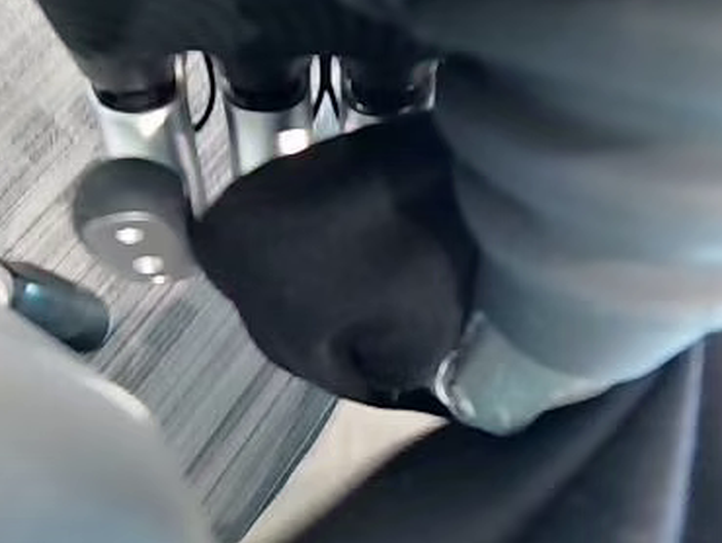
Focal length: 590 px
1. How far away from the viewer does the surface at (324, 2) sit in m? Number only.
0.073
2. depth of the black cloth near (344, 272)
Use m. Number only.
0.105
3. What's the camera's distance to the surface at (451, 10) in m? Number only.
0.062
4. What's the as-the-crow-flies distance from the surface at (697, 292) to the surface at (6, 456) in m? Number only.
0.094
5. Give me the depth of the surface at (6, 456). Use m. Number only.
0.080
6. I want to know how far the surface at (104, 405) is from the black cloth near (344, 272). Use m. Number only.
0.048
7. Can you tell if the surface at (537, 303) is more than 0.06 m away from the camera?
yep
